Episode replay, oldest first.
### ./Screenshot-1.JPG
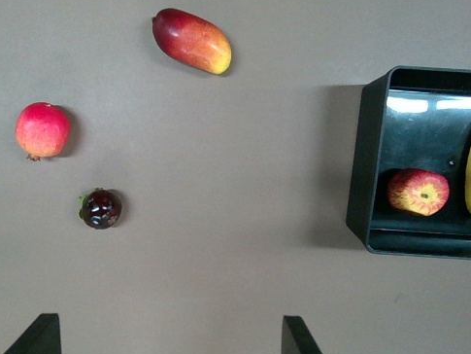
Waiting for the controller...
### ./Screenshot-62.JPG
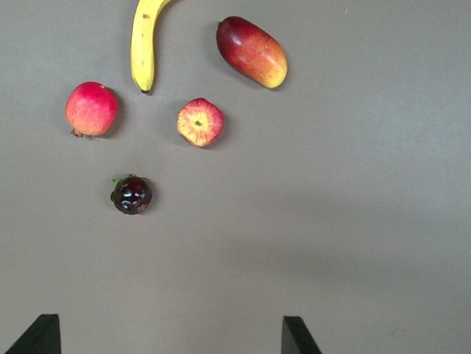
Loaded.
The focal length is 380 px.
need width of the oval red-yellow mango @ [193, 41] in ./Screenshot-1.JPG About 2.6 inches.
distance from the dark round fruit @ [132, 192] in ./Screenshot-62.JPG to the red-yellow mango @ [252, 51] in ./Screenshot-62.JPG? About 10.6 inches.
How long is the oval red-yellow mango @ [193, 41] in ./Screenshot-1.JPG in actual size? About 4.8 inches.
